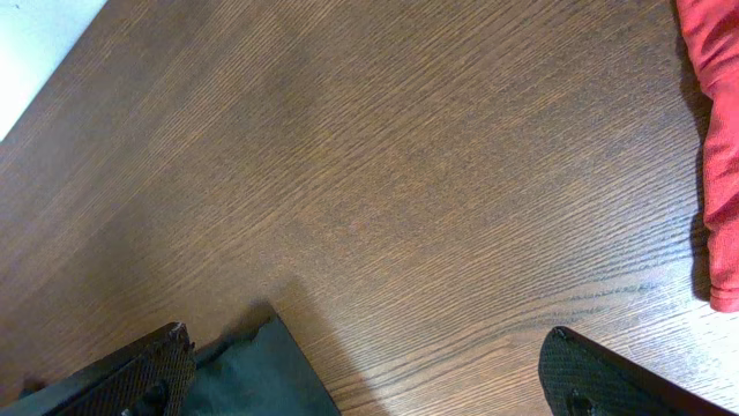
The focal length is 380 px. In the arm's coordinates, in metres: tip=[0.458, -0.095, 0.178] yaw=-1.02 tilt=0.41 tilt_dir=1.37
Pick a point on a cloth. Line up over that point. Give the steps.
Cloth: pixel (714, 36)
Going straight down, the gripper lands at: (445, 218)
Offset right in the image: about 0.137 m
Offset up in the image: about 0.109 m
Image right, in the arm's axes = (cos(yaw), sin(yaw)) = (cos(-1.02), sin(-1.02)) = (0.523, -0.852)
Image up, in the arm's axes = (-sin(yaw), cos(yaw)) = (0.852, 0.523)
Move = offset right * image right + offset up * image up = 0.137 * (0.523, -0.852) + 0.109 * (0.852, 0.523) = (0.165, -0.060) m
New position = tip + move = (0.458, -0.095) + (0.165, -0.060) = (0.623, -0.155) m
Length of the move = sqrt(0.165^2 + (-0.060)^2) = 0.176 m
Lined up already (within 0.02 m)? 0.176 >= 0.02, so no
